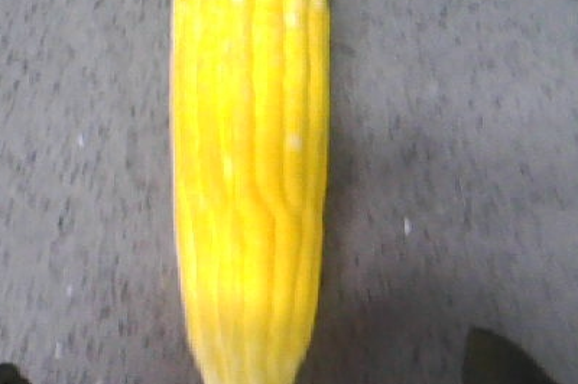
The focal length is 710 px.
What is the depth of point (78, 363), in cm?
22.3
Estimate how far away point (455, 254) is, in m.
0.244
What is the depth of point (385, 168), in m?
0.248
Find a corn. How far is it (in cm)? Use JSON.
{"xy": [249, 62], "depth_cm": 20.3}
